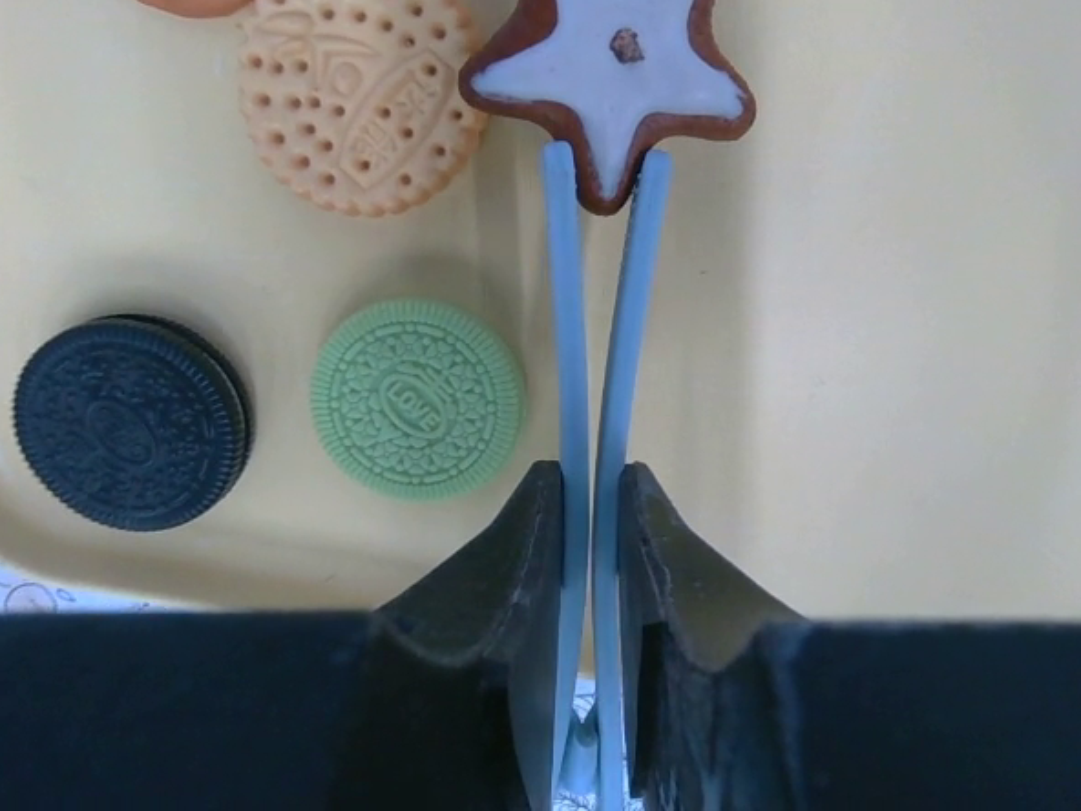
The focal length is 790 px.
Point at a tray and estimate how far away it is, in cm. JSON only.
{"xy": [999, 410], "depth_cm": 17.1}
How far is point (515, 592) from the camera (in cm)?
8.4
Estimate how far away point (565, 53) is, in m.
0.125
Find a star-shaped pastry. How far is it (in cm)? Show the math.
Position in the image: (601, 66)
Edge pixels: (461, 74), (736, 74)
Size in the image = 736 - 461 = 275 px
Physical size ≈ 4.5 cm
Distance from the camera = focal length · physical size / size in the image = 790 · 4.5 / 275 = 12.9 cm
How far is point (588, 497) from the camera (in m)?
0.137
